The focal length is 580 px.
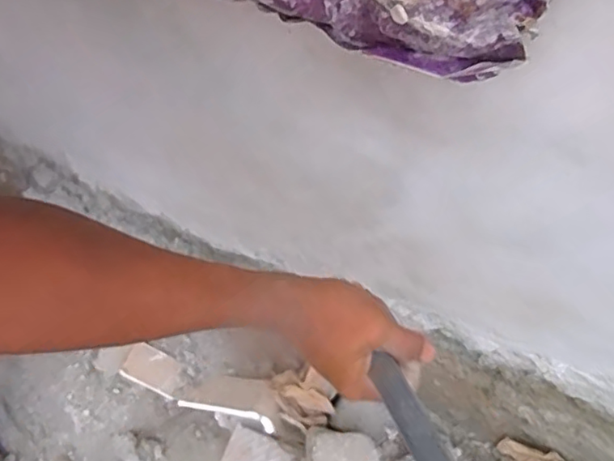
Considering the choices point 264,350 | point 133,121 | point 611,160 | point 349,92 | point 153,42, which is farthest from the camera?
point 264,350

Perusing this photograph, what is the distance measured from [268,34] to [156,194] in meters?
0.308

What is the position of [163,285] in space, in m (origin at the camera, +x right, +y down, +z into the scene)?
(-0.089, 0.034, 0.359)

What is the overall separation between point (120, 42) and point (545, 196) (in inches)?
14.39

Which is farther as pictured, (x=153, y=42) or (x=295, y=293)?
(x=153, y=42)

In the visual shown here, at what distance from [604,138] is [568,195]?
0.054 metres

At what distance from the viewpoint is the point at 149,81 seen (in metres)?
0.523

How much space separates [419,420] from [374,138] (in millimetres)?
207

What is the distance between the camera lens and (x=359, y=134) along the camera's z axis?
44.8 centimetres

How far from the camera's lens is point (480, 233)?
0.465 metres

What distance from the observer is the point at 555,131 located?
1.206 feet

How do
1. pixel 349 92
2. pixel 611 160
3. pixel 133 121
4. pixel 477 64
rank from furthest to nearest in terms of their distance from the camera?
pixel 133 121, pixel 349 92, pixel 611 160, pixel 477 64

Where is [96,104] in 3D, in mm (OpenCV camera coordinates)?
(-212, -127, 588)

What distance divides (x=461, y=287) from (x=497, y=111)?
195 millimetres

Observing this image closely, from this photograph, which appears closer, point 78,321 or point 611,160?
point 78,321

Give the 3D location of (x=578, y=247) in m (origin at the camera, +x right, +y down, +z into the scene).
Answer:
(0.195, 0.013, 0.425)

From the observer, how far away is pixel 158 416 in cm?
78.5

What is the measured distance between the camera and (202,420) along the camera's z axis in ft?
2.521

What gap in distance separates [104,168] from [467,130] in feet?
1.441

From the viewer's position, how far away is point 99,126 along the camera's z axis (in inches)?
24.17

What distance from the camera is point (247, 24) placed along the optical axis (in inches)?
16.35

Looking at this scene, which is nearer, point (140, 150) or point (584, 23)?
point (584, 23)

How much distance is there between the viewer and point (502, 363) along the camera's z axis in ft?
1.965
